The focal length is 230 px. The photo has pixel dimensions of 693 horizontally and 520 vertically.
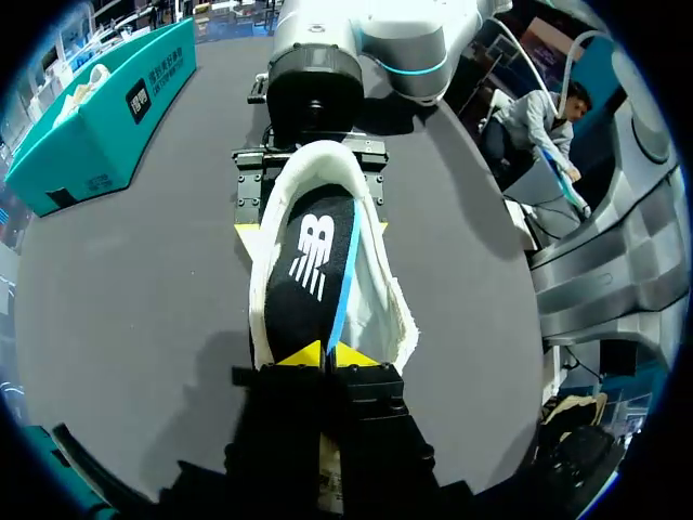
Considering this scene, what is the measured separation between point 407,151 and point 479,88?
2341 mm

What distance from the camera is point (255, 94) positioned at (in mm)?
174

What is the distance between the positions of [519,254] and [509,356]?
0.176m

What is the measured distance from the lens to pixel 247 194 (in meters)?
0.169

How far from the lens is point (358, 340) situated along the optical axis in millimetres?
138

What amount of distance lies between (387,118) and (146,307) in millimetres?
432

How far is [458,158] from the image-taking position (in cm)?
34.4

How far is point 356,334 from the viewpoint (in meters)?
0.138

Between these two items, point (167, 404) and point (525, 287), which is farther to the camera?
point (525, 287)

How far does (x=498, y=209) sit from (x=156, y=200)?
51.1 cm

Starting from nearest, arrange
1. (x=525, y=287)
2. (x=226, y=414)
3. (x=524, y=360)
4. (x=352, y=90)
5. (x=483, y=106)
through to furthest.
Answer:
(x=352, y=90) < (x=226, y=414) < (x=524, y=360) < (x=525, y=287) < (x=483, y=106)

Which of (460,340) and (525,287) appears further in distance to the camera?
(525,287)

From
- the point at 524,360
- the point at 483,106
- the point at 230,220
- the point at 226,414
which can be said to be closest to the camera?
the point at 226,414

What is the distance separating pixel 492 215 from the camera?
0.315 meters

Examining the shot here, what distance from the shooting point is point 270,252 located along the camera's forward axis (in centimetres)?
12.4

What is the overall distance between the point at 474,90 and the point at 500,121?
1.044m

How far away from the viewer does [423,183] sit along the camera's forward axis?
29.4 centimetres

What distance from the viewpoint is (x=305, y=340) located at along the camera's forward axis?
4.56 inches

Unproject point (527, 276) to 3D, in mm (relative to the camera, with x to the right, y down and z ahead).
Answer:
(322, 30, 292)

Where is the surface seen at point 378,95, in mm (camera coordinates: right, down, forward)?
(78, -322, 364)

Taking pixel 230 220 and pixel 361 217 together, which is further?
pixel 230 220

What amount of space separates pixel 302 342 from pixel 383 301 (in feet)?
0.168

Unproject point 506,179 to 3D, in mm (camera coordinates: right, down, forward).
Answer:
(1052, -504, 1095)
